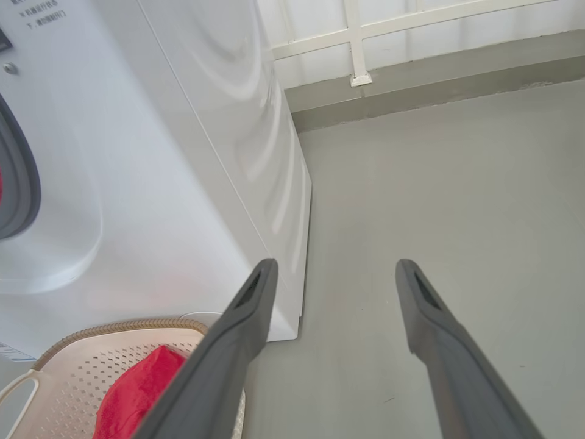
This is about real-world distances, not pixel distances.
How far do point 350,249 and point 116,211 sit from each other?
1.411 ft

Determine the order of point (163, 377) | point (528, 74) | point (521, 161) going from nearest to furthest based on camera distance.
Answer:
point (163, 377)
point (521, 161)
point (528, 74)

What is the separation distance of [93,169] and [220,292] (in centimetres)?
19.3

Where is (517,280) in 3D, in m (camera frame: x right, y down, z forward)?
(0.373, 0.100, 0.453)

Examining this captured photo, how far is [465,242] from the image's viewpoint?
541 mm

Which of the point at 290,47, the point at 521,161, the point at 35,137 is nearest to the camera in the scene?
the point at 35,137

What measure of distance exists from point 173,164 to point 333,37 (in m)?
0.99

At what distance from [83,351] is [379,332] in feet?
1.50

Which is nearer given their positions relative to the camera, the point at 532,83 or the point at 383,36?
the point at 532,83

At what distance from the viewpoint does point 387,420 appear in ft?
1.21

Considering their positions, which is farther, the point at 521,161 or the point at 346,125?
the point at 346,125

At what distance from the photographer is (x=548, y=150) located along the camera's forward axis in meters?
0.67

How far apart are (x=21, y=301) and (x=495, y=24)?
1.54 m

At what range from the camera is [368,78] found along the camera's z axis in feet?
3.60

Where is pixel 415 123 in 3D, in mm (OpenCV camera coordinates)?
(389, -307, 944)

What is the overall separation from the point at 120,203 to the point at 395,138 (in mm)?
799

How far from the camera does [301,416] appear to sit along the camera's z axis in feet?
1.34

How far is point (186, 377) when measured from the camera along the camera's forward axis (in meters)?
0.06

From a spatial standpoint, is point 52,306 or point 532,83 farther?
point 532,83

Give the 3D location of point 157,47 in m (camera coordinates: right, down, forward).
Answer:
(-0.105, -0.134, 0.253)

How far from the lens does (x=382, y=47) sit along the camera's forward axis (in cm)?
115.5

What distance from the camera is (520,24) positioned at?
104.8 centimetres

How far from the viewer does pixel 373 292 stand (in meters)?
0.53
